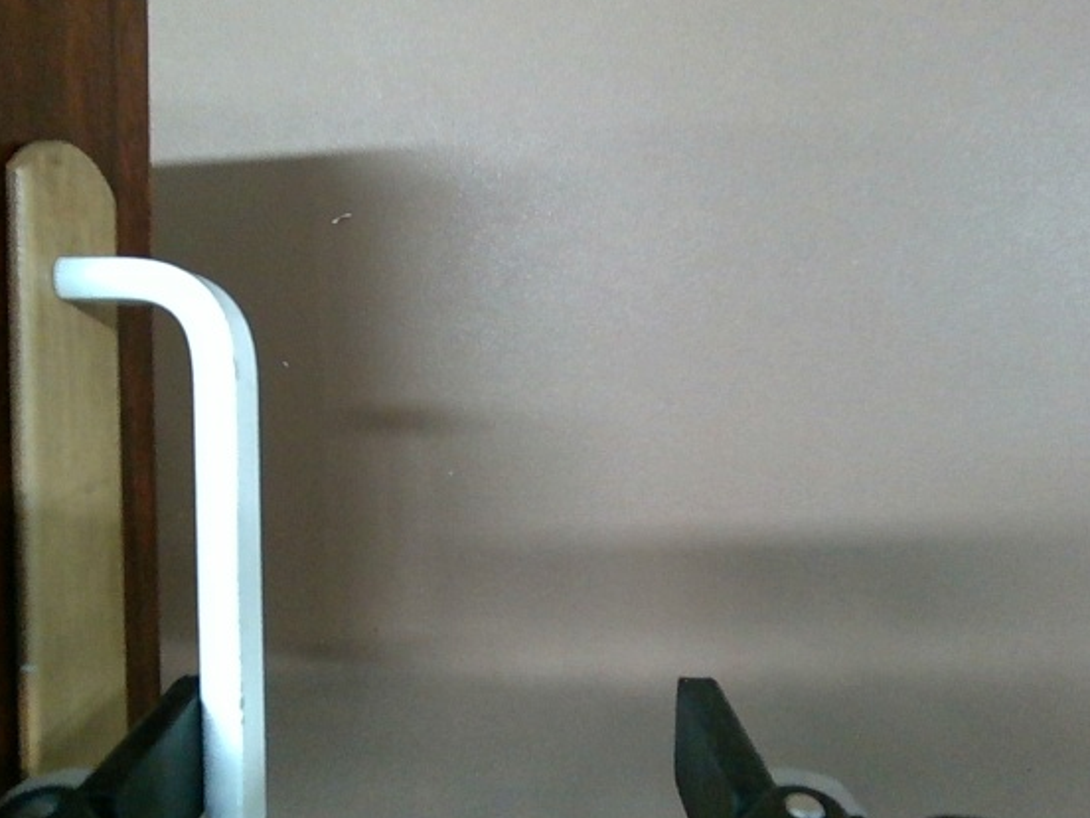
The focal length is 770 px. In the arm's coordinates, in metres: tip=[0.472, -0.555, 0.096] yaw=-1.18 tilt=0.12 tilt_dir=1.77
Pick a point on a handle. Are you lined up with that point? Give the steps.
Handle: pixel (230, 516)
Spot straight below the gripper: (507, 563)
Offset right in the image ≈ -0.033 m
Offset up in the image ≈ 0.046 m
Image right, in the arm's axes = (cos(yaw), sin(yaw)) = (cos(-1.18), sin(-1.18)) = (0.381, -0.925)
Image up, in the arm's axes = (-sin(yaw), cos(yaw)) = (0.925, 0.381)
Move = offset right × image right + offset up × image up = -0.033 × (0.381, -0.925) + 0.046 × (0.925, 0.381) = (0.030, 0.048) m
New position = tip + move = (0.472, -0.555) + (0.030, 0.048) = (0.502, -0.507) m
Distance to move = √(0.030² + 0.048²) = 0.057 m
Lined up (within 0.02 m)? 0.057 ≥ 0.02, so no
